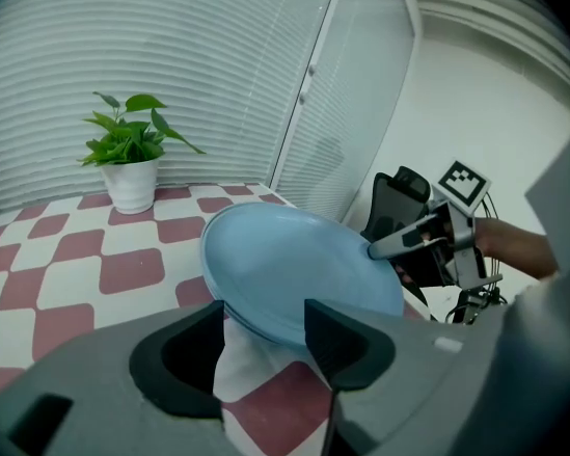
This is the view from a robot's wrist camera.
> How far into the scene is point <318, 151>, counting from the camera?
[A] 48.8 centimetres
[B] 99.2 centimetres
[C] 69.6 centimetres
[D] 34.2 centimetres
C
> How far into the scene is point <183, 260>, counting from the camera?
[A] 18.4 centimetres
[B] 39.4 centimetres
A
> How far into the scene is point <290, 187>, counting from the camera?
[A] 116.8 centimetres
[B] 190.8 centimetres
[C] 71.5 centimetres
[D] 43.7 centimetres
C
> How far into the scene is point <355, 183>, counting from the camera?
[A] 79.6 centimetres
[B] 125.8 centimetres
B
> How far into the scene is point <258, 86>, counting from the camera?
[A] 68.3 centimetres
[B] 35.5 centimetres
B
